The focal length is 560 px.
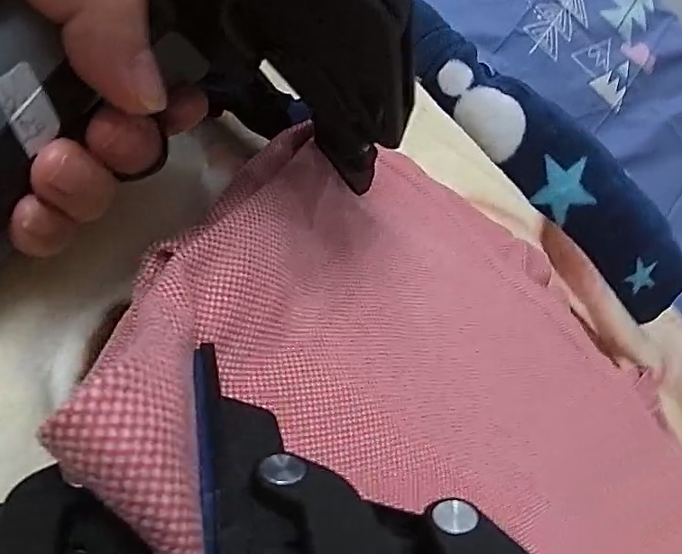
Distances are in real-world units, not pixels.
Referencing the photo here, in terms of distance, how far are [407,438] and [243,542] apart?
9.3 cm

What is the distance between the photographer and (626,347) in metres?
0.36

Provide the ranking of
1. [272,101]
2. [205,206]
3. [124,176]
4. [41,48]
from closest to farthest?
[41,48] → [124,176] → [205,206] → [272,101]

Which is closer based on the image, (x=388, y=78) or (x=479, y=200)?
(x=388, y=78)

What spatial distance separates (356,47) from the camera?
11.9 cm

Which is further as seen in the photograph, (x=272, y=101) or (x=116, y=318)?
(x=272, y=101)

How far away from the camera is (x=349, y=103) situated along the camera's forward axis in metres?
0.14

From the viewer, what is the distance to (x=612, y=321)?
0.37 meters

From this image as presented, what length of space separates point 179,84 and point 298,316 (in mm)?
71

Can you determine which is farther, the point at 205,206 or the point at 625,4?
the point at 625,4

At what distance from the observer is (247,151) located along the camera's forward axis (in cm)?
21.2

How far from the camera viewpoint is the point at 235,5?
11.0 centimetres

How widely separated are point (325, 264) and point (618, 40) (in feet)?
3.49

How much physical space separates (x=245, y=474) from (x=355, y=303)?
9.8 cm

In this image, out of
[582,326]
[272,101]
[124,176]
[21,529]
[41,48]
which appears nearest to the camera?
[21,529]

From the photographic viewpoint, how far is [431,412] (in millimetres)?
175

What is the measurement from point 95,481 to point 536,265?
0.905 ft

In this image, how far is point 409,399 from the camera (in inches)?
6.70

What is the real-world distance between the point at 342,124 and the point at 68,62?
0.09 metres

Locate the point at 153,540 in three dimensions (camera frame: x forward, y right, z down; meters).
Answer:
(0.071, -0.025, 0.039)

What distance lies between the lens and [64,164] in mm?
96

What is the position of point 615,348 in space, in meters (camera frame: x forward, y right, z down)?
(0.349, 0.194, 0.052)

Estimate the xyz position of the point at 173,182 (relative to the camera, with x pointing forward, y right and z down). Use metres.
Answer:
(0.174, -0.055, -0.031)
